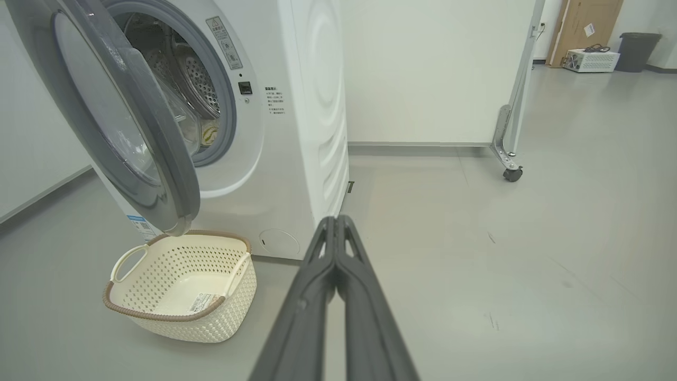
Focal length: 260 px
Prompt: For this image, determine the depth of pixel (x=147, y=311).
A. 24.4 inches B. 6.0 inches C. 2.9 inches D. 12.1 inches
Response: A

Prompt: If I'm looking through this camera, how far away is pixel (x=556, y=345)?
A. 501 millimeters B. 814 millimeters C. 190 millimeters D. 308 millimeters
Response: A

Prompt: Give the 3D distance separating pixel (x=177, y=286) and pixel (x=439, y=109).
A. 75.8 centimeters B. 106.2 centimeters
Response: B

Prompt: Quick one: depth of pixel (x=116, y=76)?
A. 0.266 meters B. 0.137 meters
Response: A

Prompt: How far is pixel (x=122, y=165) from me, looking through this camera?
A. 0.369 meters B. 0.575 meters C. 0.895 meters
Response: B

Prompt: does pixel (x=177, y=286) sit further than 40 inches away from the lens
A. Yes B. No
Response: B

